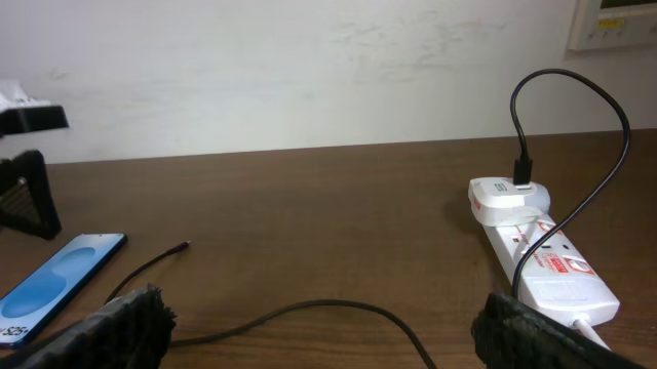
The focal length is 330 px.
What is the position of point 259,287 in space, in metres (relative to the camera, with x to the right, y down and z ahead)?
(-0.067, 0.105, 0.336)

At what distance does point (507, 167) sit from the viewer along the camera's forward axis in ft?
1.638

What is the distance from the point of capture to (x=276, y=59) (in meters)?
0.567

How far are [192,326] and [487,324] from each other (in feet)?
0.938

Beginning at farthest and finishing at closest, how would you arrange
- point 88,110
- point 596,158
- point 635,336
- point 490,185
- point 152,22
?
point 88,110 > point 152,22 > point 596,158 > point 490,185 > point 635,336

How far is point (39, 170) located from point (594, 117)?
0.775 metres

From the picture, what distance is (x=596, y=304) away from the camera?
0.249 metres

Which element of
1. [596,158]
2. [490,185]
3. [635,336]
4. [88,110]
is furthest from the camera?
[88,110]

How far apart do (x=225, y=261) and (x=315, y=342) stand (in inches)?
5.96

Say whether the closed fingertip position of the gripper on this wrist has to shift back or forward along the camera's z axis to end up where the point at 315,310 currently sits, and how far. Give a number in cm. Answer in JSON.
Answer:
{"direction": "forward", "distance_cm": 21.0}

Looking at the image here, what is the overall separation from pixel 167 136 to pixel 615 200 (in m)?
0.717

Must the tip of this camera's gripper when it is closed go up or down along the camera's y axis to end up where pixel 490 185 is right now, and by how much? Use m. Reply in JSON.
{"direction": "up", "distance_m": 0.033}

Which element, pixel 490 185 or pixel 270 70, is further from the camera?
pixel 270 70

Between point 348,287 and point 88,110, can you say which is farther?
point 88,110

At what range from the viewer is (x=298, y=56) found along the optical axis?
56.1 cm

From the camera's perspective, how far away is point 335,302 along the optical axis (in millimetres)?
309

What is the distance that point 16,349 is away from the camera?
0.977ft

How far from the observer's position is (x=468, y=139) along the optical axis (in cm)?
60.1

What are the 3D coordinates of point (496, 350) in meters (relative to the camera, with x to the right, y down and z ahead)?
(0.044, 0.043, 0.084)

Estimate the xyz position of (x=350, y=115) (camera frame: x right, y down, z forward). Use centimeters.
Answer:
(4.5, -12.3, 60.3)

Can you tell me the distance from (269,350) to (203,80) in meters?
0.484

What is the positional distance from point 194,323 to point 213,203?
22.0 cm

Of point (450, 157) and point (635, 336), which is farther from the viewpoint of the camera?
point (450, 157)

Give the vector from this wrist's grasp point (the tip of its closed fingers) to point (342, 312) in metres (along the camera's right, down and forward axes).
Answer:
(0.015, 0.081, 0.205)

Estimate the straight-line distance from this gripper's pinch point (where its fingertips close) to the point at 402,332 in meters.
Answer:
0.212

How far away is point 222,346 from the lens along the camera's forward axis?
0.920ft

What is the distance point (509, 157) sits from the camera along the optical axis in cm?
52.9
